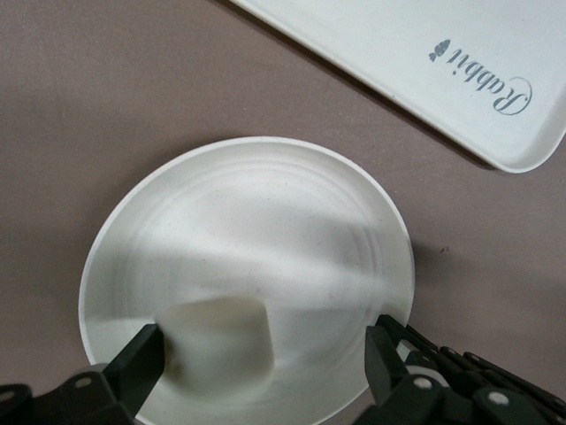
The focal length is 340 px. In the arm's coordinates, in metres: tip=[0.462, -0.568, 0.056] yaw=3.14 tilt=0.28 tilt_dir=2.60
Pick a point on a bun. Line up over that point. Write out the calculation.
Bun: pixel (222, 341)
Going straight down, the gripper lands at: (258, 326)
Error right in the image ≈ -0.020 m
Error up in the image ≈ 0.006 m (measured in the arm's xy plane; from this camera angle, the point appears below the landing spot)
Image right, in the arm's axes = (cos(yaw), sin(yaw)) = (cos(3.14), sin(3.14)) = (-1.000, 0.002)
Image up, in the arm's axes = (-sin(yaw), cos(yaw)) = (-0.002, -1.000)
Move = error right × image right + error up × image up = -0.020 × (-1.000, 0.002) + 0.006 × (-0.002, -1.000) = (0.020, -0.006) m
New position = tip + move = (0.462, -0.568) + (0.020, -0.006) = (0.482, -0.574) m
Distance to move = √(0.020² + (-0.006)²) = 0.021 m
Already lined up (within 0.02 m)? 0.021 ≥ 0.02, so no
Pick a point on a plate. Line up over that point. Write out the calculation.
Plate: pixel (266, 220)
Going straight down, the gripper lands at: (258, 326)
Error right in the image ≈ 0.013 m
Error up in the image ≈ 0.048 m
Image right, in the arm's axes = (cos(yaw), sin(yaw)) = (cos(3.14), sin(3.14)) = (-1.000, 0.002)
Image up, in the arm's axes = (-sin(yaw), cos(yaw)) = (-0.002, -1.000)
Move = error right × image right + error up × image up = 0.013 × (-1.000, 0.002) + 0.048 × (-0.002, -1.000) = (-0.013, -0.048) m
New position = tip + move = (0.462, -0.568) + (-0.013, -0.048) = (0.449, -0.616) m
Distance to move = √((-0.013)² + (-0.048)²) = 0.050 m
Already lined up (within 0.02 m)? 0.050 ≥ 0.02, so no
